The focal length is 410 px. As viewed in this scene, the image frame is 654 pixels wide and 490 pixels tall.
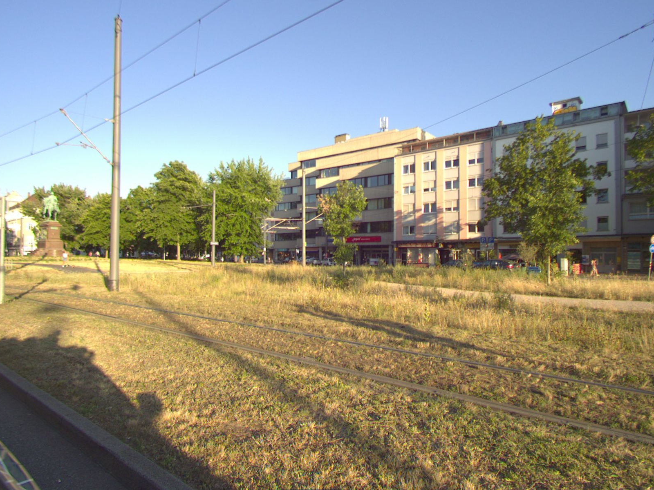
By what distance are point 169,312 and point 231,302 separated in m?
2.42

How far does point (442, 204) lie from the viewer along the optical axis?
56801mm

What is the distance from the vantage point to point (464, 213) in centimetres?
5472

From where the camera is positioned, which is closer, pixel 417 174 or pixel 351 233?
pixel 351 233

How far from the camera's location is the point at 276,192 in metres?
62.6

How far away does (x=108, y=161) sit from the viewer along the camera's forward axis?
54.7 feet

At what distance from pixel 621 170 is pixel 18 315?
52448 millimetres

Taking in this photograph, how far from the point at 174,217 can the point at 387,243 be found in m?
34.8

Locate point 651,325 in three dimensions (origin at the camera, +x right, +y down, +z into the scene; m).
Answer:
(6.61, 1.59, 8.51)

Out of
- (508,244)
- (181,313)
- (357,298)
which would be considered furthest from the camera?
(508,244)

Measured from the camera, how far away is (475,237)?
5384 centimetres

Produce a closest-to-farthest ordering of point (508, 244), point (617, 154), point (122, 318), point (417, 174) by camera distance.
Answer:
point (122, 318) < point (617, 154) < point (508, 244) < point (417, 174)

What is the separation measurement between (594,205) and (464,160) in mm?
15964

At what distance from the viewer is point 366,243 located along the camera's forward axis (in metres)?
71.1

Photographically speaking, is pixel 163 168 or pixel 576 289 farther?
pixel 163 168

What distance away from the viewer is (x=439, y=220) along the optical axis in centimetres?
5695

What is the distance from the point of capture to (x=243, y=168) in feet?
195

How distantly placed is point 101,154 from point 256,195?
1804 inches

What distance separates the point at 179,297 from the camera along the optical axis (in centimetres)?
1508

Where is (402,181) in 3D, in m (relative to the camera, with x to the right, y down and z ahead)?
(11.08, -9.26, 60.96)

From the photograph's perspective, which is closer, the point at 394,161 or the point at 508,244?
the point at 508,244

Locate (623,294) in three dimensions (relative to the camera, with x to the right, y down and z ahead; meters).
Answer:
(10.06, 1.64, 14.16)

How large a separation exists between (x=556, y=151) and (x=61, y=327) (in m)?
38.5
